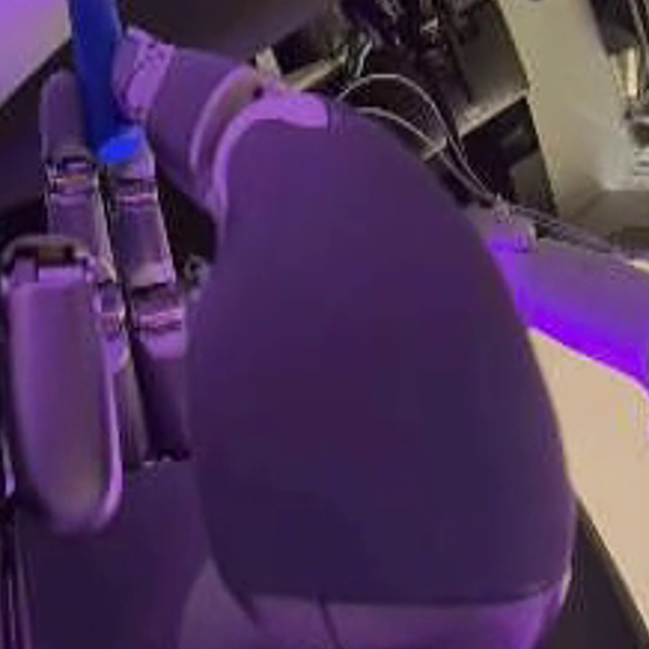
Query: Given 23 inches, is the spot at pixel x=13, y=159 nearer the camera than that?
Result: Yes
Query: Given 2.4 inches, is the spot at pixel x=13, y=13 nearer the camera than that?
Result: No
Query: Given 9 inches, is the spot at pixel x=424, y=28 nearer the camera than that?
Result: No
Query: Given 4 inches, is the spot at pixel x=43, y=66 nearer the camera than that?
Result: No
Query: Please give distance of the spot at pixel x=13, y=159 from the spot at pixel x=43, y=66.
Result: About 159 millimeters
